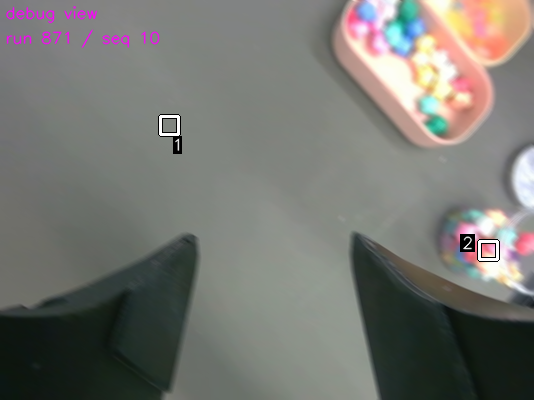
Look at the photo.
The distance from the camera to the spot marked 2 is 345 millimetres.
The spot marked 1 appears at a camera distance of 339 millimetres.
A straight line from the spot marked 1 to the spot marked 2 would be 364 millimetres long.
